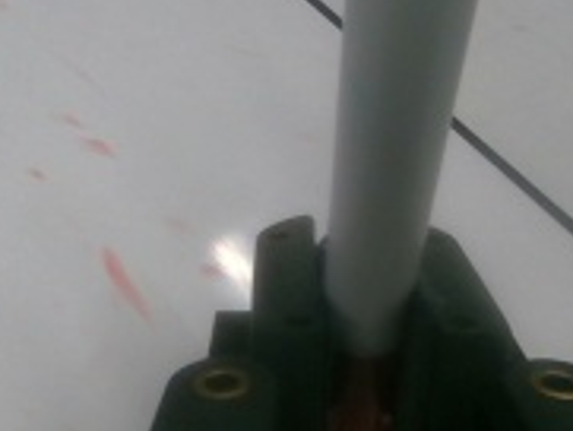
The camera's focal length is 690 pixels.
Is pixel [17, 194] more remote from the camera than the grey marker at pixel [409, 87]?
Yes.
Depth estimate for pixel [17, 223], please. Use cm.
That's 14.2 centimeters.
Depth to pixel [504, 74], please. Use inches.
About 7.9 inches.
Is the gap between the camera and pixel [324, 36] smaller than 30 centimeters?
Yes.
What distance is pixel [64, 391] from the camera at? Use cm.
I'd say 12.0 centimeters.
